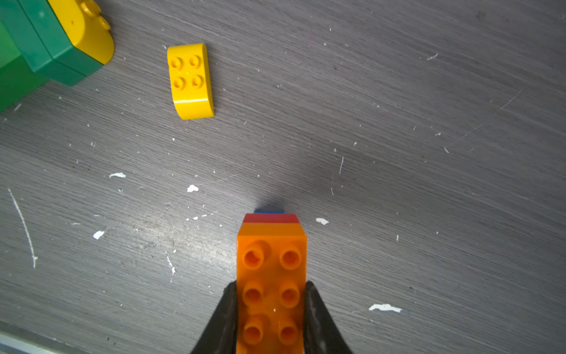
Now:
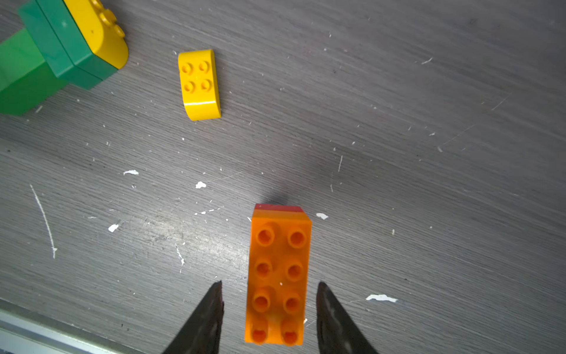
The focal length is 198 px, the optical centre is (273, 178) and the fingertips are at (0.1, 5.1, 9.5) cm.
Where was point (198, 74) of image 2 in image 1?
[188, 70]
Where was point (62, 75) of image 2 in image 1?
[39, 70]
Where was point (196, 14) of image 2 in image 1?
[188, 6]
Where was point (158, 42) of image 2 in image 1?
[147, 36]
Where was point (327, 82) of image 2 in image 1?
[327, 79]
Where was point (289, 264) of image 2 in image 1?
[283, 288]
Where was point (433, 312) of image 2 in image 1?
[439, 322]
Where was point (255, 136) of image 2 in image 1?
[250, 136]
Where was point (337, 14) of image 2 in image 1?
[338, 6]
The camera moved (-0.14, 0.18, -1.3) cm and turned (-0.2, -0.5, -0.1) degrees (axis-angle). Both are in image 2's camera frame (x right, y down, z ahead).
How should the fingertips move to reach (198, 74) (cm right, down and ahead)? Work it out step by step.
Match in image 1: (188, 70)
Lens distortion: small
Without the rotation = (188, 70) rotated by (0.2, 0.5, 0.1) degrees = (190, 69)
Parallax in x = 190 − 198 = -8 px, too small to triangulate
Depth by eye ≈ 18.7 cm
Right of the camera ≈ -7.1 cm
Down from the camera ≈ -9.1 cm
Offset = (right, down, depth) − fingertips = (-7.1, -9.1, 18.7) − (0.1, 5.1, 9.5) = (-7.2, -14.2, 9.2) cm
Between the fingers? no
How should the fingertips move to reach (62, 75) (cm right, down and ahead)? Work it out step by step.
Match in image 1: (39, 70)
Lens distortion: small
Without the rotation = (39, 70) rotated by (0.2, 0.5, 0.1) degrees = (43, 70)
Parallax in x = 43 − 62 = -19 px
Pixels from centre = 43 − 273 = -230 px
Depth = (focal length × move right − pixels from centre × move ahead) / parallax = (198 × (-0.14) − (-230) × (-1.3)) / (-19) = (-27.72 − 299) / (-19) = -326.72 / (-19) = 17.2 cm
Right of the camera ≈ -18.4 cm
Down from the camera ≈ -8.4 cm
Offset = (right, down, depth) − fingertips = (-18.4, -8.4, 17.2) − (0.1, 5.1, 9.5) = (-18.5, -13.5, 7.7) cm
Between the fingers? no
